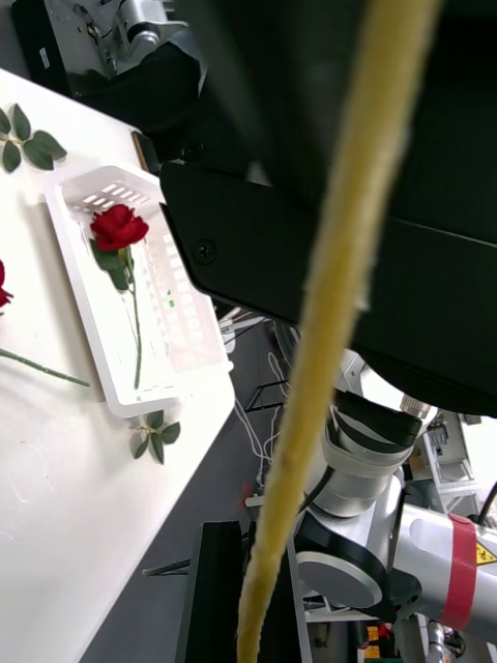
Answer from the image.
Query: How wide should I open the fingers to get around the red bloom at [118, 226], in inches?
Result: About 3.1 inches, judging by the image.
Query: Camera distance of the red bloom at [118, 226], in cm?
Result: It's 63.4 centimetres away.
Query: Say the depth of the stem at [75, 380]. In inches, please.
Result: The depth is 20.3 inches.
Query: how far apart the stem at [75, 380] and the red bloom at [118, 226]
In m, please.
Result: I'd say 0.257 metres.
